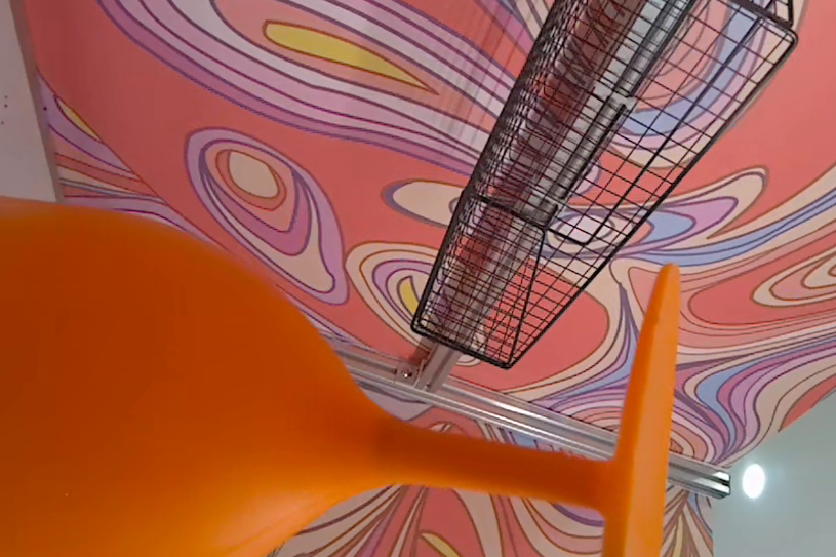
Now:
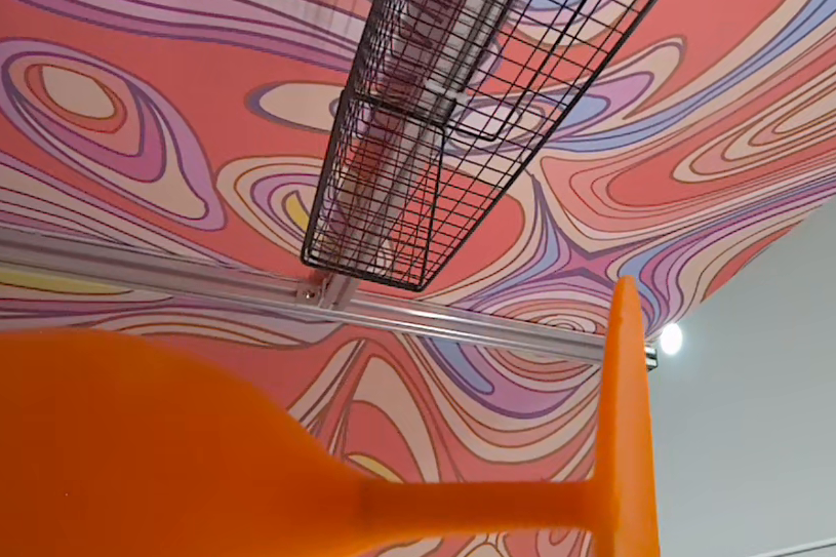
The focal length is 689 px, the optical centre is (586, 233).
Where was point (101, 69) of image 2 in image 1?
[274, 157]
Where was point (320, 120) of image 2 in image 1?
[440, 215]
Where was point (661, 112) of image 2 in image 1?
[743, 235]
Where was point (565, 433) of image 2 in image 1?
hidden
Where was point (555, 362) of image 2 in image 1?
hidden
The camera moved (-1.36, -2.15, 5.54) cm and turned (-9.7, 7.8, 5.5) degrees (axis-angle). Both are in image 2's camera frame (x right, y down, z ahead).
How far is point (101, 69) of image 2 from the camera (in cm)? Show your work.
Match in image 1: (274, 157)
Lens distortion: small, but non-square pixels can throw off triangulation
Depth ≈ 57.6 cm
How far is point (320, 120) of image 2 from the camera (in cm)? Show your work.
Match in image 1: (440, 215)
Lens distortion: small
Corrected for the turn = (440, 215) rotated by (9.7, -7.8, -5.5) degrees = (328, 113)
Parallax in x = 328 - 320 = 8 px, too small to triangulate
Depth ≈ 64.8 cm
